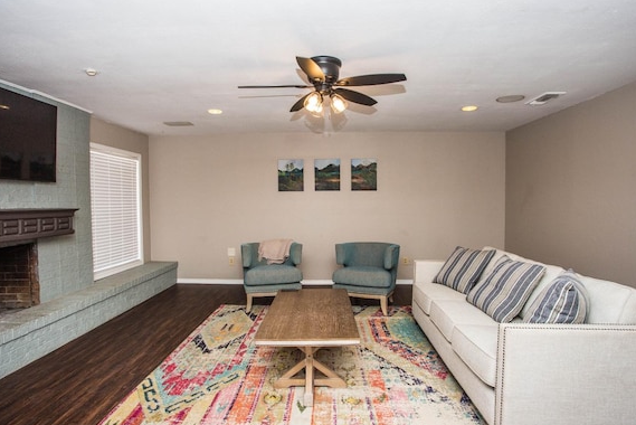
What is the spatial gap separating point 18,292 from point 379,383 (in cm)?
345

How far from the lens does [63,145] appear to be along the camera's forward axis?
3752mm

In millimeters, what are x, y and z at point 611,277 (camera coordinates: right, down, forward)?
(2870, 639, 3400)

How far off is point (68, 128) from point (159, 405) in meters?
3.14

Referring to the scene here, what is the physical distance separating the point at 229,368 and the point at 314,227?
9.88 feet

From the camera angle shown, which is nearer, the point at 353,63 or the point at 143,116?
the point at 353,63

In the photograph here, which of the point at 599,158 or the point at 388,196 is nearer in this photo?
the point at 599,158

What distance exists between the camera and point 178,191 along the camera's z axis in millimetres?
5655

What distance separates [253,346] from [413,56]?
110 inches

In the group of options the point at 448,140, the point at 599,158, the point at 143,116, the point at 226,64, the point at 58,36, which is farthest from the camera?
the point at 448,140

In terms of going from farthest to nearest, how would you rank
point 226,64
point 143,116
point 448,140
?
point 448,140 > point 143,116 > point 226,64

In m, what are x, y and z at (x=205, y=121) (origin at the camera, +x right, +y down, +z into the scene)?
(-1.50, -1.21, 4.65)

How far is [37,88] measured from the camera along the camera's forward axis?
3268mm

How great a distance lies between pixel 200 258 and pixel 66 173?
238 centimetres

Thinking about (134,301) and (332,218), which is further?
(332,218)

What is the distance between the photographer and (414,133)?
547 cm

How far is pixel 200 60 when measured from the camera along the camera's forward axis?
2644 millimetres

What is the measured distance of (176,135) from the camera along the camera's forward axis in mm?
5592

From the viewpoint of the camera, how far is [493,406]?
1949 millimetres

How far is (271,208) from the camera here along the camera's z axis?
5572mm

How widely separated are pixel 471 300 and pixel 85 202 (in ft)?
14.0

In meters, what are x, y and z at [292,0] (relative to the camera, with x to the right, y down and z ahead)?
(-0.14, -1.11, 1.85)

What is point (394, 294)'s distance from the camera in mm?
4961
